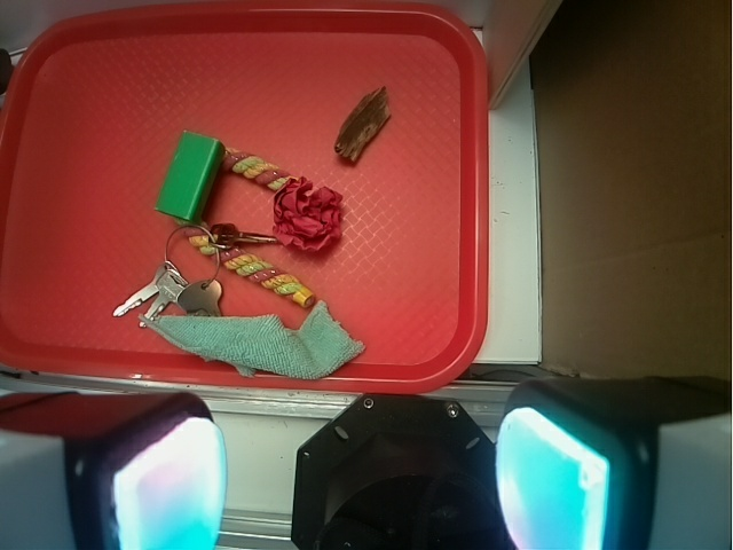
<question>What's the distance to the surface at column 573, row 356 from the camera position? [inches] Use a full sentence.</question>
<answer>The surface at column 573, row 356 lies at roughly 10 in from the camera.</answer>
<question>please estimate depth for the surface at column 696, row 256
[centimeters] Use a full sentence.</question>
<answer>The surface at column 696, row 256 lies at roughly 15 cm from the camera.</answer>
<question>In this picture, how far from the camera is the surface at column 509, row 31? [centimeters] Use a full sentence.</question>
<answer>The camera is separated from the surface at column 509, row 31 by 25 cm.</answer>
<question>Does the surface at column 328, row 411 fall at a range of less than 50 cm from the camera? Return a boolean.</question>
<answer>True</answer>
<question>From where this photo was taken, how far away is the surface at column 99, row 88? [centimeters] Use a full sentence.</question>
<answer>Relative to the camera, the surface at column 99, row 88 sits at a depth of 30 cm.</answer>
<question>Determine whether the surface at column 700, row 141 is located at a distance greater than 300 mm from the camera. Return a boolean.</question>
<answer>False</answer>
